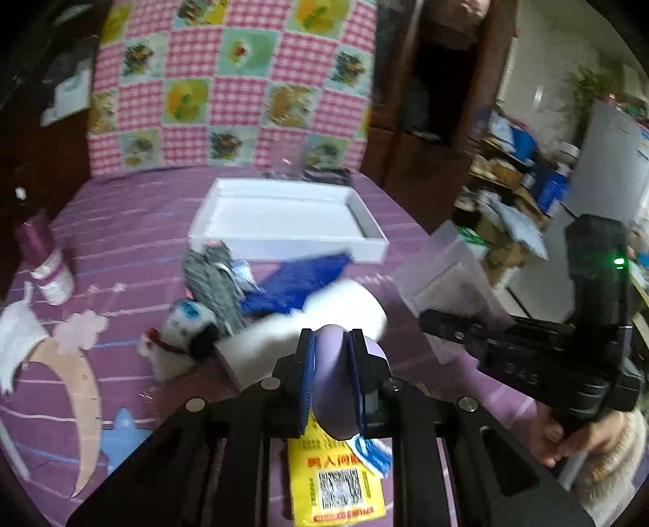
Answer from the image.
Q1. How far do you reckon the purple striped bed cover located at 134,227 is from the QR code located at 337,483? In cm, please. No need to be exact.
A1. 46 cm

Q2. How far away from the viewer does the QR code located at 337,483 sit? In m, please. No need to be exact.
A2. 0.13 m

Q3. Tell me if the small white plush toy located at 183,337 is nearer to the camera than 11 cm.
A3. No

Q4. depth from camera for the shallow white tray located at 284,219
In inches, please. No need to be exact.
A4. 16 in

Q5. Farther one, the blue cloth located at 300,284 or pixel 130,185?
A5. Pixel 130,185

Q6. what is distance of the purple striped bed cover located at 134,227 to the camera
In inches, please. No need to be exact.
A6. 13 in

